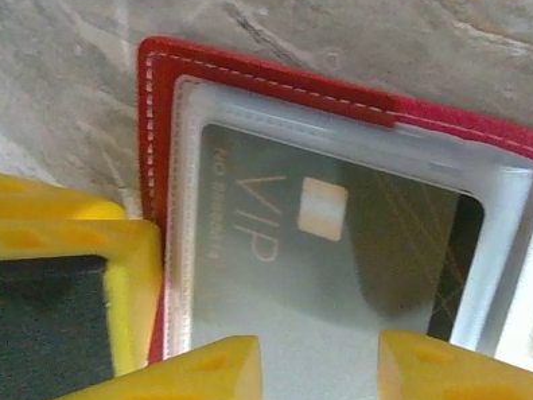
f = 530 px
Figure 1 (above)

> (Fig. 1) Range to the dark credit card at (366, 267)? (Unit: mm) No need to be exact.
~107 mm
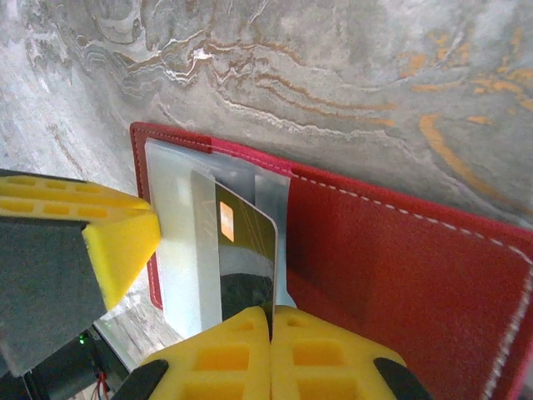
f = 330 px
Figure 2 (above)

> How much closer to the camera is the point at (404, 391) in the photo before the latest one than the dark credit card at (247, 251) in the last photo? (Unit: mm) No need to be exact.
27 mm
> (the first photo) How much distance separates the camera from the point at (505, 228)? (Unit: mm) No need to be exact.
~90 mm
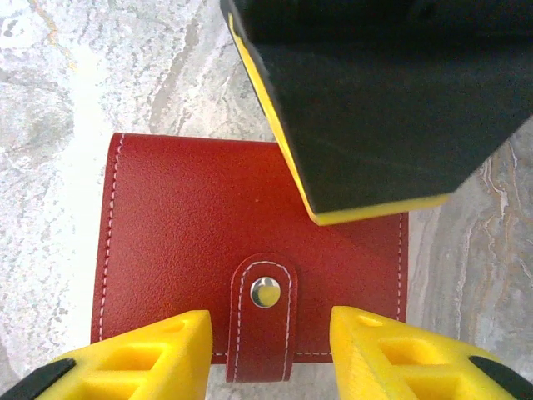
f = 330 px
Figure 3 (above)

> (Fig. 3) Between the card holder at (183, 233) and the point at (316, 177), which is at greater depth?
the card holder at (183, 233)
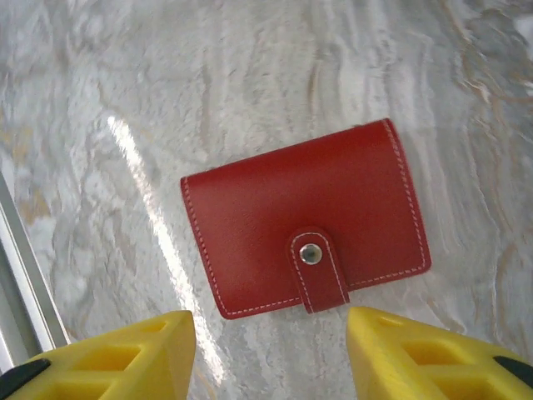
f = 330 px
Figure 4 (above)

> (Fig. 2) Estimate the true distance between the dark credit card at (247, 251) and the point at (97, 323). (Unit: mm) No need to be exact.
~375 mm
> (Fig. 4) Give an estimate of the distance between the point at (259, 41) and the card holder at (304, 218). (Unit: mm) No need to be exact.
~98 mm
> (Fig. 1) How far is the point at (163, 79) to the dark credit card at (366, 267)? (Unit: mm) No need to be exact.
~59 mm
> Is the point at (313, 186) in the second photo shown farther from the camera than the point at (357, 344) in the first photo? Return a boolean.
false
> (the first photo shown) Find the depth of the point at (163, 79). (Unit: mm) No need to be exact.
~115 mm
